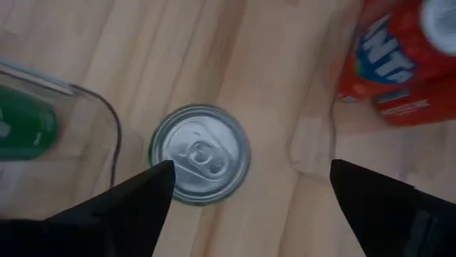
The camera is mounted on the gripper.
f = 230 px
Prompt: To aim at the red can at (420,104), where should the TCP go, across and up or down?
Options: left 17.7 centimeters, then up 0.3 centimeters | right 17.7 centimeters, then up 0.3 centimeters
Response: right 17.7 centimeters, then up 0.3 centimeters

Prompt: how much to nudge the hand left or right for the green can at (29,122)
Options: left 17.8 centimeters | right 17.8 centimeters
Response: left 17.8 centimeters

Prompt: Give the along-axis distance from the fingertip plane to the green can at (29,122).
Options: 13.9 centimeters | 37.0 centimeters | 8.5 centimeters | 22.7 centimeters
Response: 8.5 centimeters

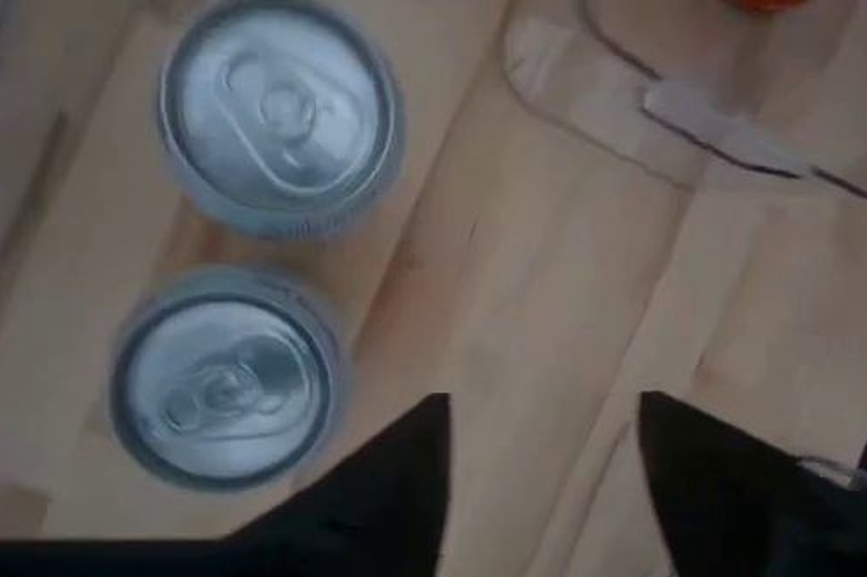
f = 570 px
Prompt: To aim at the can at (281,123), where should the TCP go, across and up or down?
Options: right 6.2 centimeters, then down 5.3 centimeters | right 6.2 centimeters, then up 5.3 centimeters | left 6.2 centimeters, then down 5.3 centimeters | left 6.2 centimeters, then up 5.3 centimeters
Response: left 6.2 centimeters, then up 5.3 centimeters

Prompt: Give the along-axis distance from the fingertip plane to the can at (281,123).
Options: 20.6 centimeters | 10.5 centimeters | 5.4 centimeters | 40.3 centimeters
Response: 5.4 centimeters

